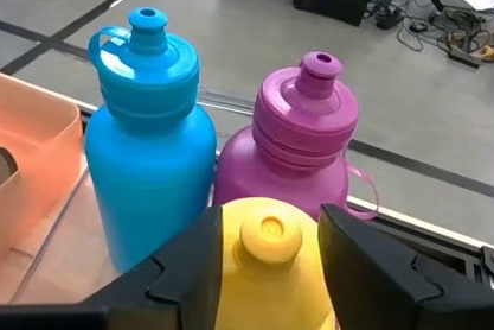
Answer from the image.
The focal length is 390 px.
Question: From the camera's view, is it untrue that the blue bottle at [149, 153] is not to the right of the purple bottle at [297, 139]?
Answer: No.

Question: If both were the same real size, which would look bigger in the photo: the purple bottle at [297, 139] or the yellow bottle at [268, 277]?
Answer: The yellow bottle.

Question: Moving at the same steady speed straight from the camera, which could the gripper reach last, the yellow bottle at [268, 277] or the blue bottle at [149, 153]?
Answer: The blue bottle.

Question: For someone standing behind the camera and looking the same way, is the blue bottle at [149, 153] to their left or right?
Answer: Left.

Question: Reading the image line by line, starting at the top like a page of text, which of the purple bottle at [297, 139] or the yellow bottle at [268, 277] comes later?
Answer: The yellow bottle.

